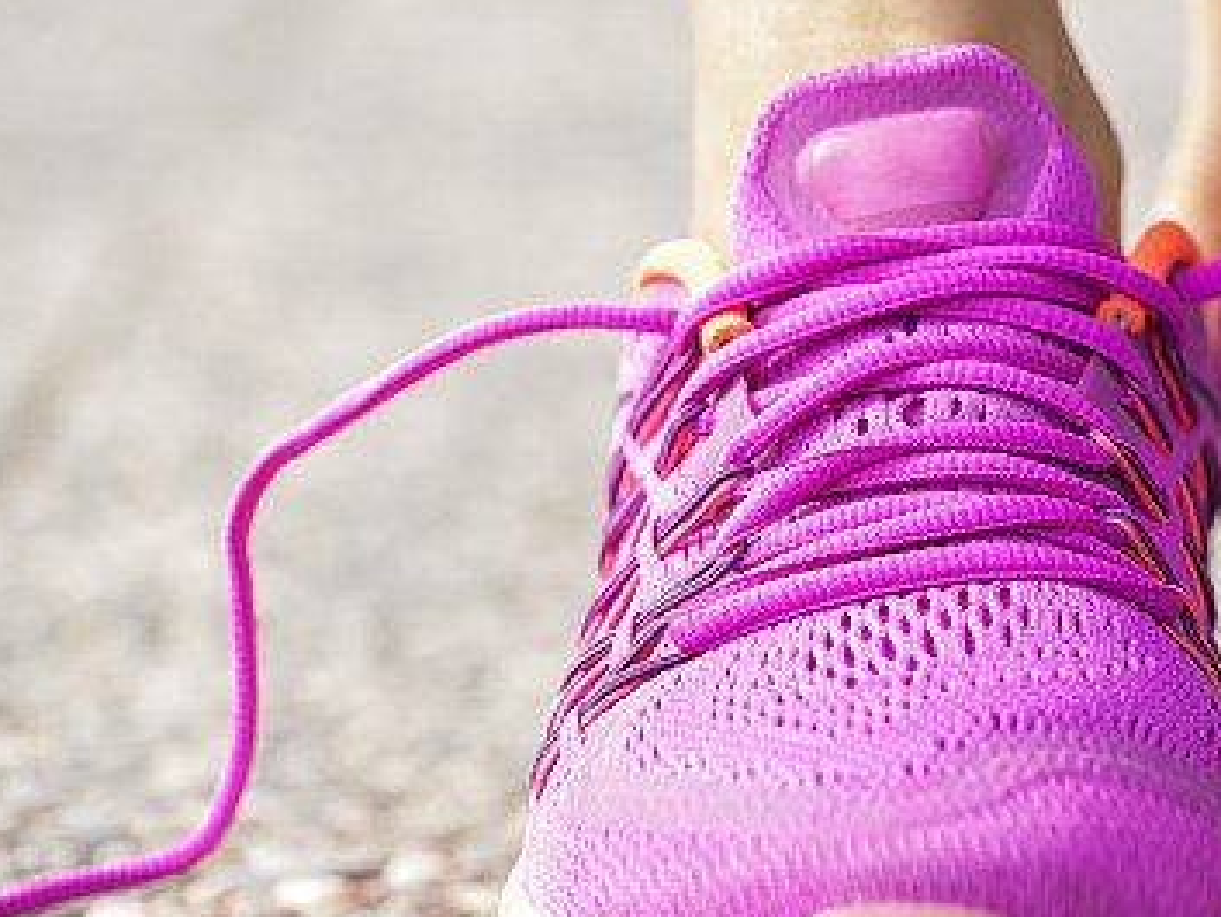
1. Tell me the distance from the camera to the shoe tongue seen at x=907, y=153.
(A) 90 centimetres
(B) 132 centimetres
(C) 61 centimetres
C
